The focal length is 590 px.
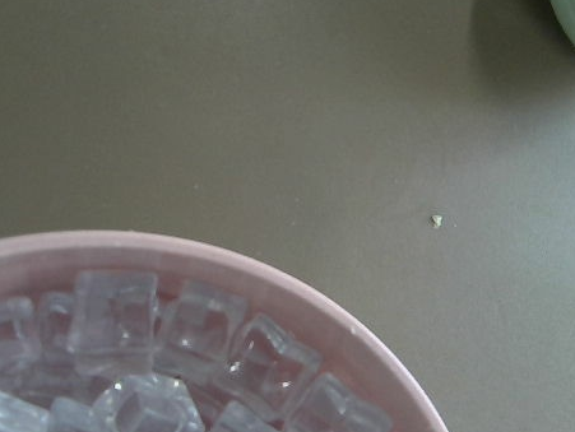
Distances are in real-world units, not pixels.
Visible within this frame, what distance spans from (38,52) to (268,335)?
14.0cm

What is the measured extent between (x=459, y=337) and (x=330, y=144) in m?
0.10

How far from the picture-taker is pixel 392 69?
0.27 m

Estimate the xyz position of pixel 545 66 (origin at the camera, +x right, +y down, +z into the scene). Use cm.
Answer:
(12.7, -7.4, 29.4)

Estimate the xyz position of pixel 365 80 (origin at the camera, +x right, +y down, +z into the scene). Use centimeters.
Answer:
(3.4, -6.0, 26.2)

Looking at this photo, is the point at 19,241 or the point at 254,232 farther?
the point at 254,232

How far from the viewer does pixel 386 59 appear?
26.6 centimetres

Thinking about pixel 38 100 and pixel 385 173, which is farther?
pixel 385 173

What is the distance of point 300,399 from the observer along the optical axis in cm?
17.1

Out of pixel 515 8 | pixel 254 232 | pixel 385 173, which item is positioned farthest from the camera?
pixel 515 8

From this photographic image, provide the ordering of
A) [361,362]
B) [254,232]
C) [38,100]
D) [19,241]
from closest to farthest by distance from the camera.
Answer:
[19,241], [361,362], [38,100], [254,232]

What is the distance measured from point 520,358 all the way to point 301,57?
0.565ft

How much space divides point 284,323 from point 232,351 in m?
0.02

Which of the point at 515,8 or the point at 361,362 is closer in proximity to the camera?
the point at 361,362

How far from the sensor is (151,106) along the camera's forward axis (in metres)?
0.23

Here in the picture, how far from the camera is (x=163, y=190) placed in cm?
23.1

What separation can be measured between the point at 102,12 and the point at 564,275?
24.2 cm

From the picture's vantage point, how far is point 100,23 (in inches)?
8.90

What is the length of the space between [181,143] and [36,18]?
2.82 inches

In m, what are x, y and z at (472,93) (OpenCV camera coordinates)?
(0.087, -0.058, 0.280)

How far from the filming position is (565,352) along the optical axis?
11.41 inches

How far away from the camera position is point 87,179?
222mm

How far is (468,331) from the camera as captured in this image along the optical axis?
0.27 metres
